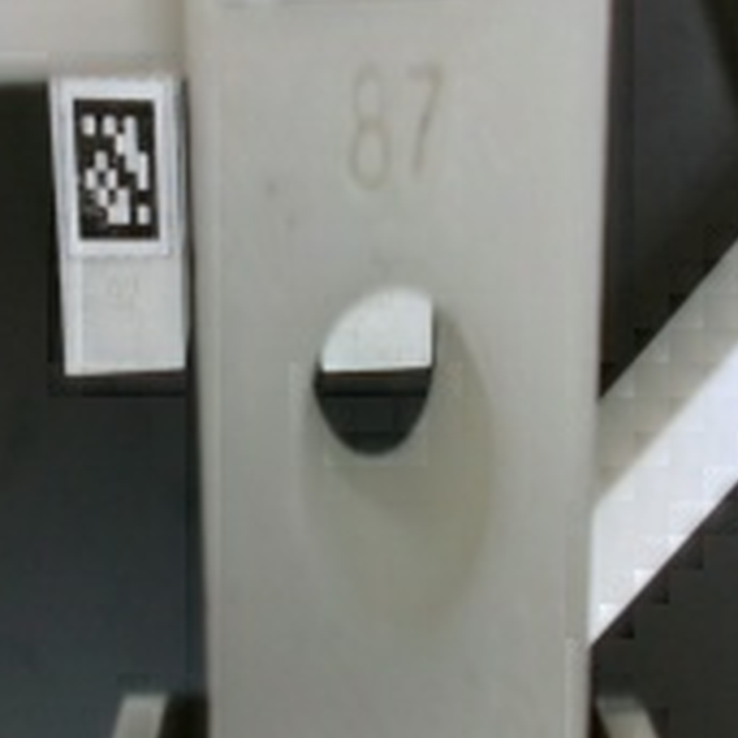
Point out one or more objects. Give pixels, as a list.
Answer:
- slab (381, 563)

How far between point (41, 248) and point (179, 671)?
0.290 feet

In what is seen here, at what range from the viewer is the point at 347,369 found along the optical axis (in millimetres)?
213

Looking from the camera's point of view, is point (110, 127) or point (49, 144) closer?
point (110, 127)

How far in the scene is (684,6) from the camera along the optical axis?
0.687ft

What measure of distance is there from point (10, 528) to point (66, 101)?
3.50 inches

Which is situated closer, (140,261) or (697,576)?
(140,261)

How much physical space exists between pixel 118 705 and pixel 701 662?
0.645 ft

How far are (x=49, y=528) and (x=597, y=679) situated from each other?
18.3cm

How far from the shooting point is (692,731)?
241mm

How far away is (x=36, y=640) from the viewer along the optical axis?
0.22m

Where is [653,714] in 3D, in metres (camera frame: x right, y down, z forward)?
(0.097, 0.066, 0.238)

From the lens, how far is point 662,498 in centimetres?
19.7

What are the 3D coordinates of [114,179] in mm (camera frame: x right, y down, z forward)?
(-66, -28, 173)

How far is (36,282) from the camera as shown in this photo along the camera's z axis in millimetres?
204

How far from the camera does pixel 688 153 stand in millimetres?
215

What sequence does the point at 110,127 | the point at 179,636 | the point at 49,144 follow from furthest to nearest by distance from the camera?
1. the point at 179,636
2. the point at 49,144
3. the point at 110,127

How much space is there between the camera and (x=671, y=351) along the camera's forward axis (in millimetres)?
212
